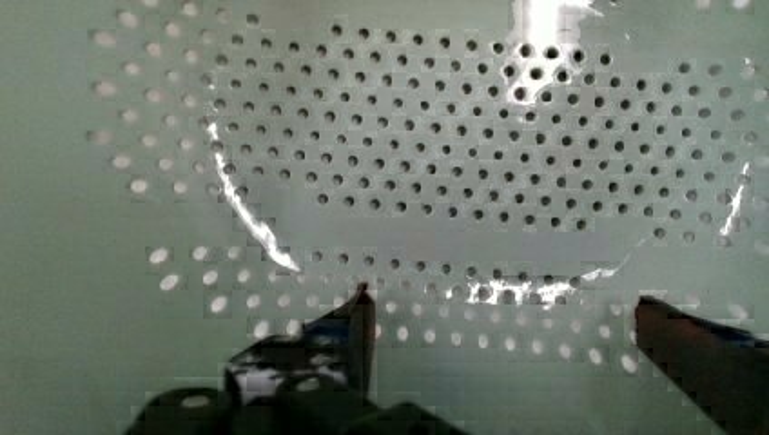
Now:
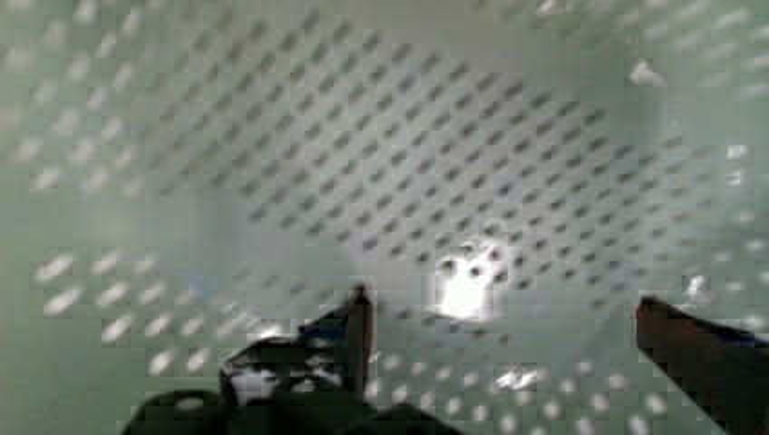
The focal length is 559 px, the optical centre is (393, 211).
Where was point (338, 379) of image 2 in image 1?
on the gripper
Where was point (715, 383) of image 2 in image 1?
on the gripper
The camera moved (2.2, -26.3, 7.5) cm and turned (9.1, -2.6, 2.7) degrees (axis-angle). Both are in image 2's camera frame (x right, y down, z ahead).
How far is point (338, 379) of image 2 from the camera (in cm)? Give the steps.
In image 1: it moves with the camera, so can't triangulate
Estimated depth ≈ 10.7 cm
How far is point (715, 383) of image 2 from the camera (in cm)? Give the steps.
In image 1: it moves with the camera, so can't triangulate
Estimated depth ≈ 13.2 cm
